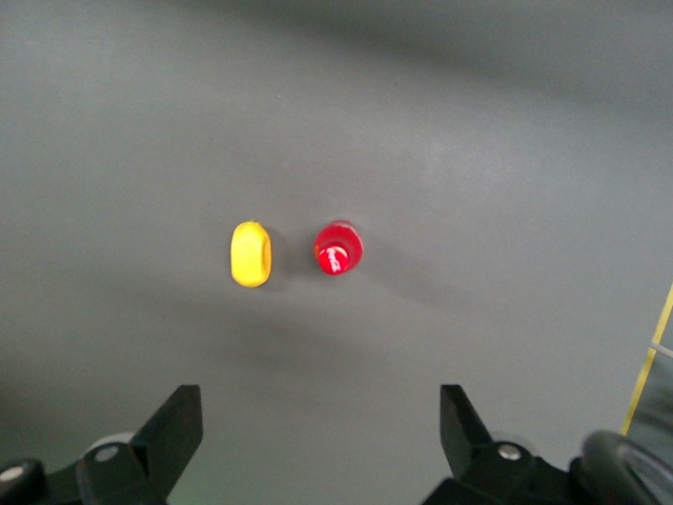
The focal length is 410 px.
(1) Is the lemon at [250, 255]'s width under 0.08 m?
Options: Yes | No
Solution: Yes
